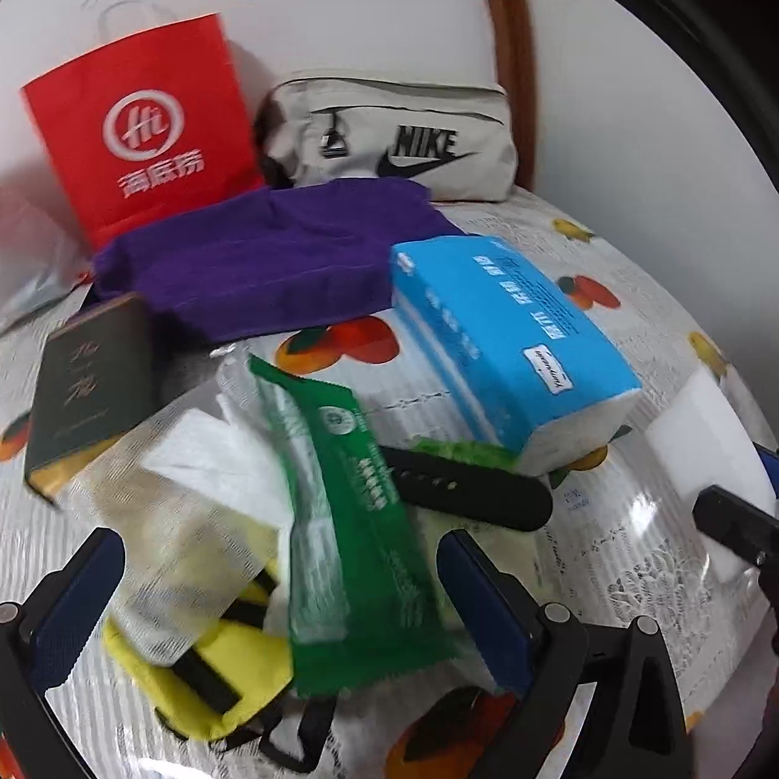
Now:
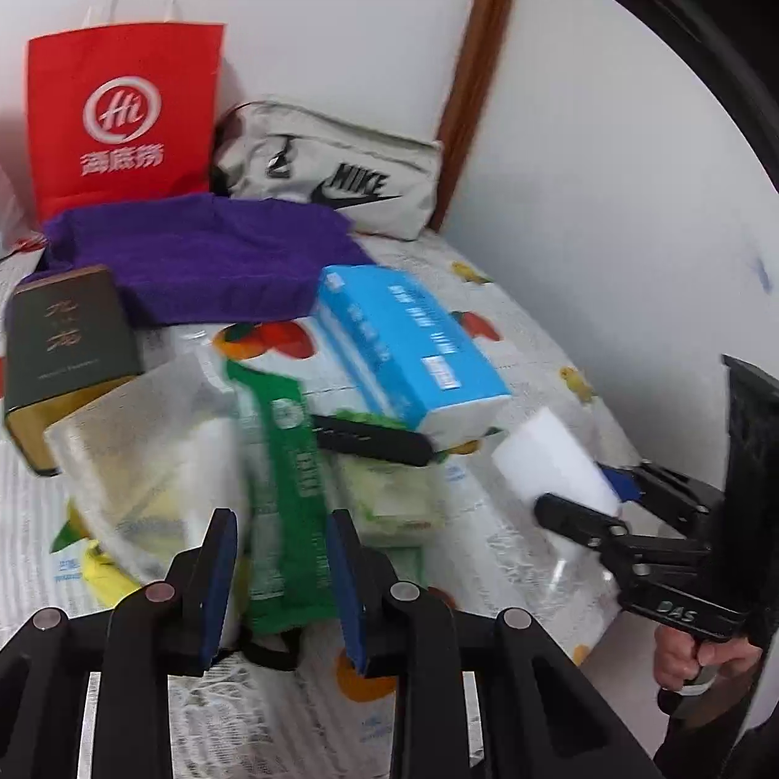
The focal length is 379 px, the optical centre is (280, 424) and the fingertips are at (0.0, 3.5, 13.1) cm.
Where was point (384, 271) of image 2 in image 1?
[466, 239]
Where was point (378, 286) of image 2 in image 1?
[459, 260]
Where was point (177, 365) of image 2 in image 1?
[191, 402]
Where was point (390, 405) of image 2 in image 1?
[487, 419]
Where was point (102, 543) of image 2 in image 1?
[113, 615]
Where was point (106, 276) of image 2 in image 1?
[137, 305]
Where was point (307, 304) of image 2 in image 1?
[385, 293]
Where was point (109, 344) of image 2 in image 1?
[124, 388]
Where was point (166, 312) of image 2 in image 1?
[218, 330]
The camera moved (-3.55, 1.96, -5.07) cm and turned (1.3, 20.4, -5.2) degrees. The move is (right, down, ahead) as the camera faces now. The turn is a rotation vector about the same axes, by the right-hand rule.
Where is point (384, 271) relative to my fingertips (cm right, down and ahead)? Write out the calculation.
Match in image 1: (466, 239)
Lens distortion: too large to triangulate
Estimated depth ≈ 29.3 cm
Right of the camera ≈ 8.7 cm
Down from the camera ≈ -12.9 cm
Offset = (right, down, depth) - fingertips = (8.7, -12.9, 29.3) - (0.0, 3.5, 13.1) = (8.7, -16.4, 16.2) cm
Between the fingers? no
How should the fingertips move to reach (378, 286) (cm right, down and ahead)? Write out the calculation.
Match in image 1: (459, 260)
Lens distortion: too large to triangulate
Estimated depth ≈ 27.4 cm
Right of the camera ≈ 7.6 cm
Down from the camera ≈ -10.7 cm
Offset = (right, down, depth) - fingertips = (7.6, -10.7, 27.4) - (0.0, 3.5, 13.1) = (7.6, -14.2, 14.3) cm
Between the fingers? no
